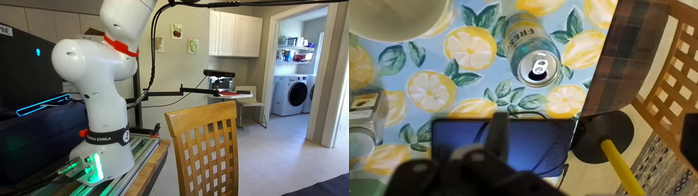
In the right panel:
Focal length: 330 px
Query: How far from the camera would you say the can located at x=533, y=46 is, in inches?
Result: 15.2
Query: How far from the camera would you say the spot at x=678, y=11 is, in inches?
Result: 33.9
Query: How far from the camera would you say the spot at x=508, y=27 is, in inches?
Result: 18.0
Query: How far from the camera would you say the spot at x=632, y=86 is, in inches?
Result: 39.3
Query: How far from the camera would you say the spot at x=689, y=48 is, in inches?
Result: 33.5
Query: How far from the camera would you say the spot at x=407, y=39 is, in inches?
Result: 16.0
